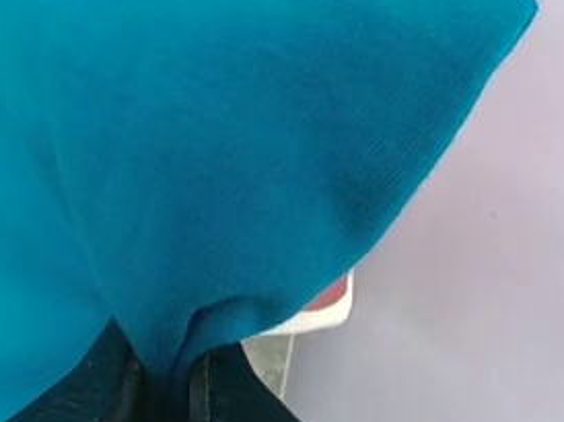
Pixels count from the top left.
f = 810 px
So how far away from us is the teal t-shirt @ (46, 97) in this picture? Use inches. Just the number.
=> 6
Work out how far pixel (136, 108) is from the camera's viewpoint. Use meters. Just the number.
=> 0.13
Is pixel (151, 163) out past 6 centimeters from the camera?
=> Yep
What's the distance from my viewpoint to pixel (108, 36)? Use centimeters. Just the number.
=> 14
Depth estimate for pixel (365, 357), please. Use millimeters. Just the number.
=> 492
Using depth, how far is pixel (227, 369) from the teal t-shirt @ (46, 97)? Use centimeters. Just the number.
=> 7
